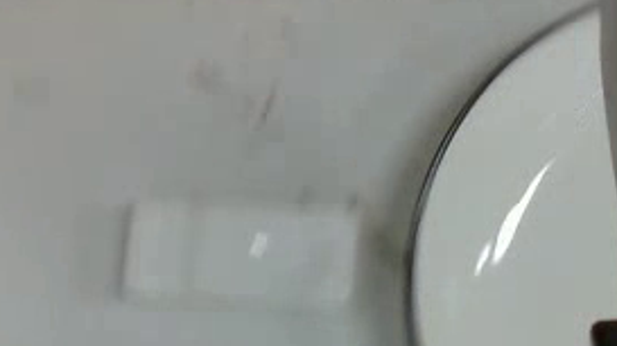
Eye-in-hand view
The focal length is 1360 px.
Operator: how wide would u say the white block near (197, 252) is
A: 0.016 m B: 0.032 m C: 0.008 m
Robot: B
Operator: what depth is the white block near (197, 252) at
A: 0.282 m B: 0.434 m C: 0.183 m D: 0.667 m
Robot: B
